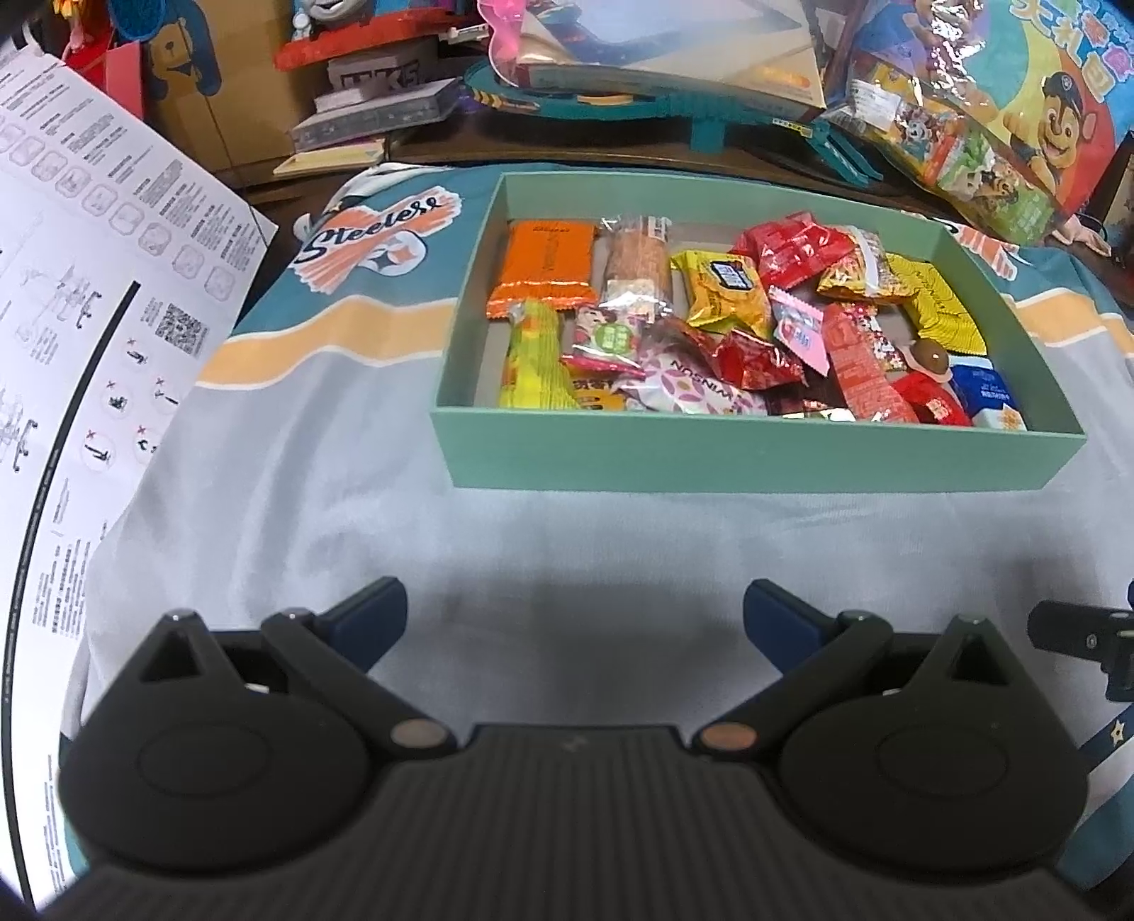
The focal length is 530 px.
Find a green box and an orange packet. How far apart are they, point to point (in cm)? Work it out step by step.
Green box: at (750, 453), depth ≈ 22.9 cm
Orange packet: at (546, 266), depth ≈ 33.1 cm
Offset across the image ≈ 15.8 cm
Depth offset = 33.1 - 22.9 = 10.2 cm
Distance = √(offset across the image² + depth offset²) = √(15.8² + 10.2²) = 18.8 cm
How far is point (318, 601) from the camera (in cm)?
21.8
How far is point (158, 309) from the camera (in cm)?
36.0
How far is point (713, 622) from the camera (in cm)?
21.9
